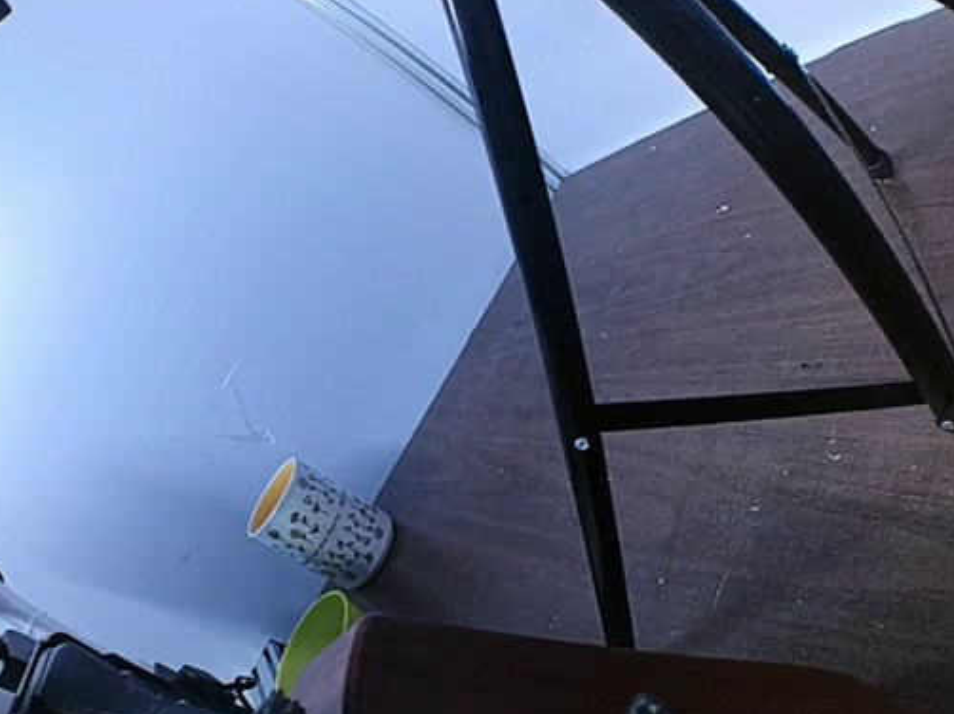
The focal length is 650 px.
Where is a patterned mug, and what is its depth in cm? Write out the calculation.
Pixel: (305, 517)
Edges: (302, 563), (343, 490)
Size in pixels = √((343 − 302)² + (563 − 490)²) = 84 px
Actual size ≈ 8.0 cm
Distance = focal length × actual size / size in pixels = 650 × 8.0 / 84 = 61.9 cm
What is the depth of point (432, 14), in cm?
71.8
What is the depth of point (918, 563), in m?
0.200
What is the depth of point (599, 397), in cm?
46.7
